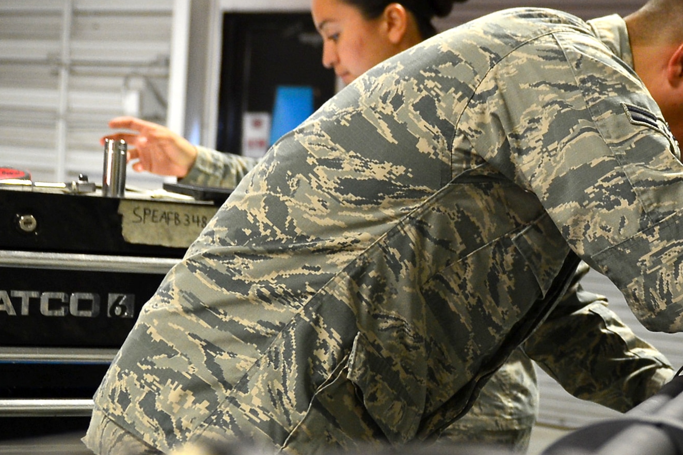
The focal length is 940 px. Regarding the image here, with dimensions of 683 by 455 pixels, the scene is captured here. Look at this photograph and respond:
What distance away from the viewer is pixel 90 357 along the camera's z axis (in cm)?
225

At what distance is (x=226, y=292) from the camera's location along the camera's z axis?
128 centimetres

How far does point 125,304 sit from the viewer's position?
2279 millimetres

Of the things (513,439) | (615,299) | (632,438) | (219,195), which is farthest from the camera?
(615,299)

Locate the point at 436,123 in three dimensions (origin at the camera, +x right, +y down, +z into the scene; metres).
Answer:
(0.12, -0.13, 1.18)

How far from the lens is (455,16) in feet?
19.3

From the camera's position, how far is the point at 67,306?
2232 millimetres

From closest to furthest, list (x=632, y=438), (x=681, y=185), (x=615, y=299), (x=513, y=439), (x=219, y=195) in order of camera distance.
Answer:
(x=632, y=438) → (x=681, y=185) → (x=513, y=439) → (x=219, y=195) → (x=615, y=299)

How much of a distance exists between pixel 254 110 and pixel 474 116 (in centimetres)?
530

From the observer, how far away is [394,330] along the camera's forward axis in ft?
4.00

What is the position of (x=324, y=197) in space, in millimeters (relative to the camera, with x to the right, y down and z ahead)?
(-22, -40, 1229)

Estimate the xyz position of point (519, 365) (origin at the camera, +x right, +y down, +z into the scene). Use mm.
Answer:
(371, 289, 1959)

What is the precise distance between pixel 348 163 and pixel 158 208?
116 cm

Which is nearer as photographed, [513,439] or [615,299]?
[513,439]

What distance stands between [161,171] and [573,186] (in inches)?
75.3

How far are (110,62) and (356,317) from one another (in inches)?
250

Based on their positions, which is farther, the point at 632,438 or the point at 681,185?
the point at 681,185

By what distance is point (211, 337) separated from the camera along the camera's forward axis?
1283 mm

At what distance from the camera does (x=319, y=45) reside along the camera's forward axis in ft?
20.0

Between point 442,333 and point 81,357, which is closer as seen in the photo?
point 442,333

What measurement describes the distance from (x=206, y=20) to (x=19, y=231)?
15.4 feet

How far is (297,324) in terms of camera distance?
1.22m

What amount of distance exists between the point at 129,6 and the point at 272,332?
20.5 feet
